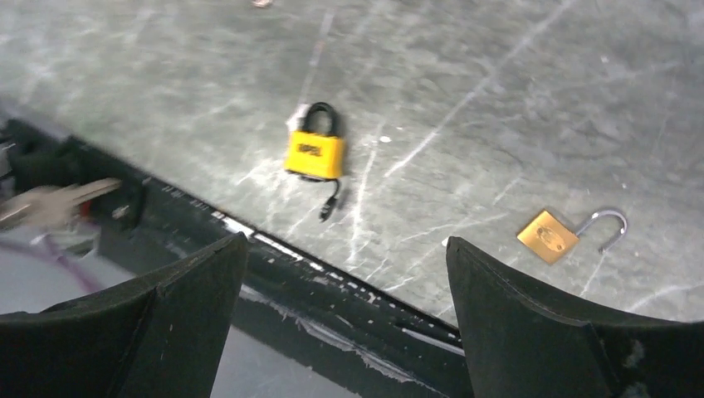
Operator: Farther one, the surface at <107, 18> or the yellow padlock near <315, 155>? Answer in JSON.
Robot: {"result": "surface at <107, 18>"}
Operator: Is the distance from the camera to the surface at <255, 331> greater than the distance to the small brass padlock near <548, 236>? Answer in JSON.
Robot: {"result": true}
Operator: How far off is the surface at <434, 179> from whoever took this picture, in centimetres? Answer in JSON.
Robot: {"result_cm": 31.1}
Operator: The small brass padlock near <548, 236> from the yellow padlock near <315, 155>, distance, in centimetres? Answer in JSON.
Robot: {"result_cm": 20.0}
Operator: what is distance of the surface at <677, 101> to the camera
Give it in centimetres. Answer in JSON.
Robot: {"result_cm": 25.4}
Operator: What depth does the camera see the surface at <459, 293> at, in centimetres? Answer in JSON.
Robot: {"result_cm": 12.8}
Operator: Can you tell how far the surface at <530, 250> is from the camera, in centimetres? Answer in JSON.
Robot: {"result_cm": 30.3}
